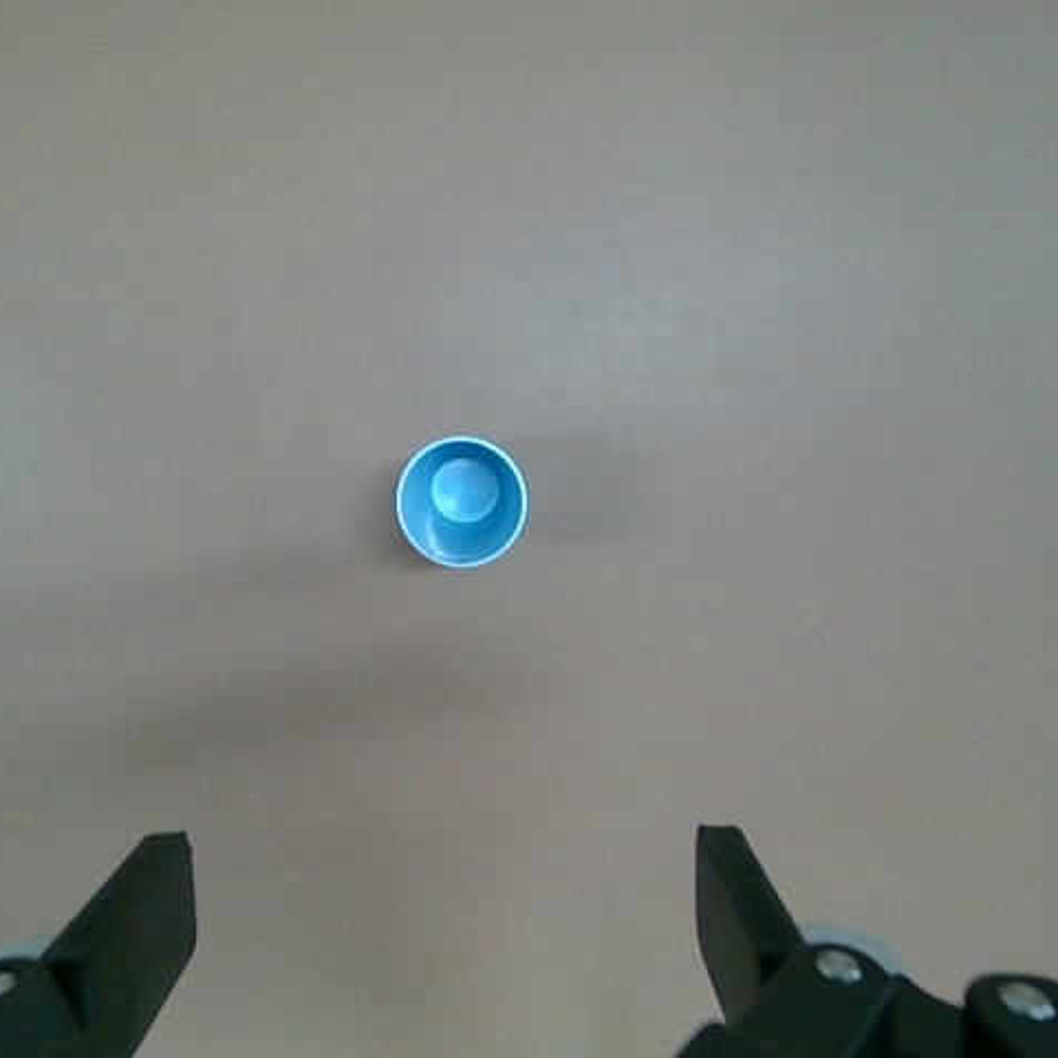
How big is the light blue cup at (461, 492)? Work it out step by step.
Real size: about 8.9 cm
Opposite edges: (461, 437), (461, 567)
Apparent size = 567 - 437 = 130 px
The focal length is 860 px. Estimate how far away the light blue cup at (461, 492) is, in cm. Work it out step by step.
Depth = focal length * real size / apparent size = 860 * 8.9 / 130 = 58.9 cm
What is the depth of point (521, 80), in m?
0.573
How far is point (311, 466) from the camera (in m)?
0.610
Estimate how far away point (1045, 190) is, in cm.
58.2
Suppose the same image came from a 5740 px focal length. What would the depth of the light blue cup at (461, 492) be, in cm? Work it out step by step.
Depth = focal length * real size / apparent size = 5740 * 8.9 / 130 = 393.0 cm
